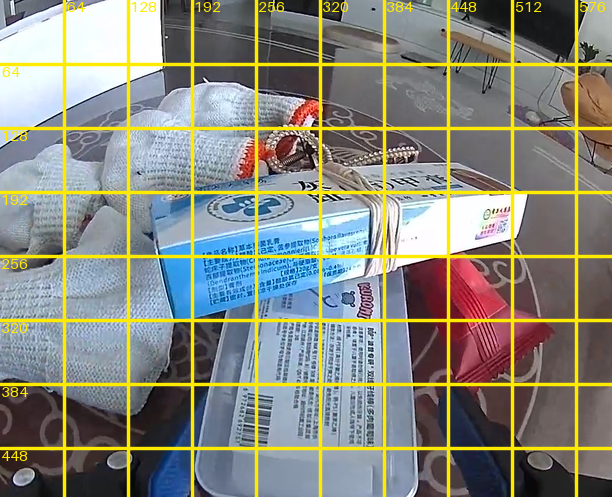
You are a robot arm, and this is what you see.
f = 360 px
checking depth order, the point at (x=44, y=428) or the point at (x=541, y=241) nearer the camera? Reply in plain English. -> Looking at the point at (x=44, y=428) and the point at (x=541, y=241), what sits nearer the lens is the point at (x=44, y=428).
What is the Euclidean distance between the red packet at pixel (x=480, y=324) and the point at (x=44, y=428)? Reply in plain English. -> Measured point to point, the red packet at pixel (x=480, y=324) and the point at (x=44, y=428) are 18.5 cm apart.
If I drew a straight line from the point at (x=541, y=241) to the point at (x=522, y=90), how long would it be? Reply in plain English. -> A string stretched from the point at (x=541, y=241) to the point at (x=522, y=90) would measure 264.1 cm.
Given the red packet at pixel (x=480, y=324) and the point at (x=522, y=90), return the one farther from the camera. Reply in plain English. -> Of the red packet at pixel (x=480, y=324) and the point at (x=522, y=90), the camera is farther from the point at (x=522, y=90).
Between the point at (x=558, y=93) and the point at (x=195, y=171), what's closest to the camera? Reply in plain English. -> Weighing the point at (x=558, y=93) against the point at (x=195, y=171) for camera distance, the nearer is the point at (x=195, y=171).
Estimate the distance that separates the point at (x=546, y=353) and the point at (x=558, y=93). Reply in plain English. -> The point at (x=546, y=353) and the point at (x=558, y=93) are 273.5 cm apart.
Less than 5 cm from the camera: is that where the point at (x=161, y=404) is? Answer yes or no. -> no
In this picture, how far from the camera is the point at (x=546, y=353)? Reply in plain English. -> Looking through the camera, the point at (x=546, y=353) is about 15.2 cm away.
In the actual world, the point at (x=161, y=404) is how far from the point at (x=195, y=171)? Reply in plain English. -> The estimated distance from the point at (x=195, y=171) to the point at (x=161, y=404) is 10.7 cm.
